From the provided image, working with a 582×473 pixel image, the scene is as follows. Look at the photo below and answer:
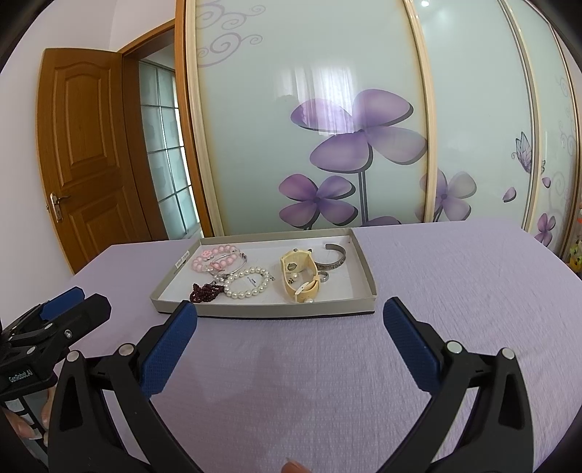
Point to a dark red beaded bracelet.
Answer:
(206, 292)

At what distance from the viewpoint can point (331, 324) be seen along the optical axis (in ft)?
0.779

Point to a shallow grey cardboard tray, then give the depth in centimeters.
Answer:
[255,309], 24.4 centimeters

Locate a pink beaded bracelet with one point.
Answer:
(215, 257)

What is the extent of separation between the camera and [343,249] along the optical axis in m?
0.363

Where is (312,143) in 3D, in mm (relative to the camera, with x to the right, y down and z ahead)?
(72, -308, 699)

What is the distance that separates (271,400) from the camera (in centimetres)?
15.9

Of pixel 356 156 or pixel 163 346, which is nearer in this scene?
pixel 163 346

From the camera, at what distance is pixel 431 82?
53.7 cm

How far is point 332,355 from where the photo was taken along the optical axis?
0.652ft

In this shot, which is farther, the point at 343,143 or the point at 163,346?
the point at 343,143

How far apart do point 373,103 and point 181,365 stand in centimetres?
82.2

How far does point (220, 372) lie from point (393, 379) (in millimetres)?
168

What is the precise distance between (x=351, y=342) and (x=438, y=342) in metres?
0.160

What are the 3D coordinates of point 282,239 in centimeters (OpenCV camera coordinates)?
(-1.5, 0.7, 41.8)

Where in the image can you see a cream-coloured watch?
(300,277)

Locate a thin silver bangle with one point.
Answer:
(236, 264)

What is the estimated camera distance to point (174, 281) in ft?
1.058

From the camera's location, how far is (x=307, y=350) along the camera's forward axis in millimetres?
208

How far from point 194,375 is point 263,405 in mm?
81

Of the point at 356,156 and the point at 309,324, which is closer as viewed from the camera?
the point at 309,324

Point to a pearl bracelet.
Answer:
(247, 283)

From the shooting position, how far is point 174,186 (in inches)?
87.73
